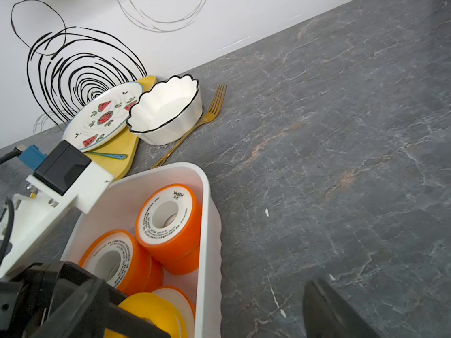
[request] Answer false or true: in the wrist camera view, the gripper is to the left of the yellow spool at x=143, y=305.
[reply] False.
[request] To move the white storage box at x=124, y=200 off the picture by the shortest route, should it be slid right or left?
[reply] Left.
